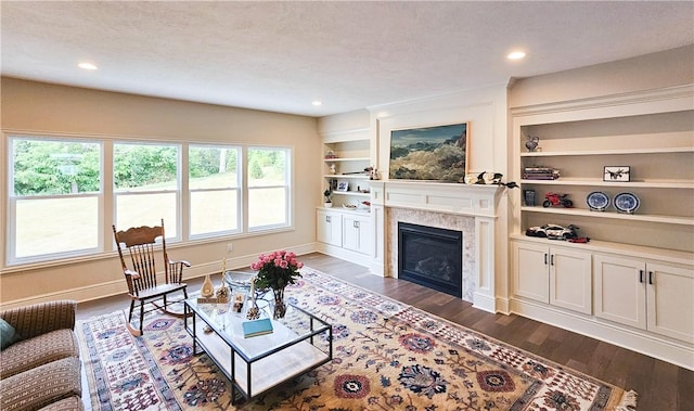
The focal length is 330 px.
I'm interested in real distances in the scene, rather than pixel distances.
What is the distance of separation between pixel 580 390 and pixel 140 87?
5.32 m

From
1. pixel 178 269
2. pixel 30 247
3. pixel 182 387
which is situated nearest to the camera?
pixel 182 387

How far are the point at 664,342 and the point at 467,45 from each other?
3035mm

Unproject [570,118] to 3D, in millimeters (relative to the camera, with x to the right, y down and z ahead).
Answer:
(2290, -887, 3373)

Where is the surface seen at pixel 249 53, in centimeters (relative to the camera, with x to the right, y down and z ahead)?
(-85, -132, 287)

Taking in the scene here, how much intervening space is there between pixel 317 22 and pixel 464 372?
2.84 meters

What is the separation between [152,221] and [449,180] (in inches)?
164

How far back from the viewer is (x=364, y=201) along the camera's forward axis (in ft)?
19.7

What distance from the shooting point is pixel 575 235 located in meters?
3.49

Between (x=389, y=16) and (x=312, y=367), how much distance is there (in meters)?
2.48

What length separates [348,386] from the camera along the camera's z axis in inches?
96.1

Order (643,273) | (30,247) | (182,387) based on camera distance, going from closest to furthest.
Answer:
(182,387), (643,273), (30,247)

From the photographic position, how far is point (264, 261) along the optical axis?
266cm

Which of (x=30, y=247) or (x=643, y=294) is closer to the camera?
(x=643, y=294)

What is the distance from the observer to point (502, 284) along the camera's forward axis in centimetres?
380

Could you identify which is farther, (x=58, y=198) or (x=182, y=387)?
(x=58, y=198)

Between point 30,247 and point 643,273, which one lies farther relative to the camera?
point 30,247

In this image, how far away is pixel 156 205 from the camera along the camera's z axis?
476 cm

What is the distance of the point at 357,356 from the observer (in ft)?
9.32

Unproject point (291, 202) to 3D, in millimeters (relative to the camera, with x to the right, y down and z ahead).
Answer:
(-1050, -61, 6199)

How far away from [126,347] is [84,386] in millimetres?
548

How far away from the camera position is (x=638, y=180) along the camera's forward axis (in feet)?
10.5

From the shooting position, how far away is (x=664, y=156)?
3064 mm
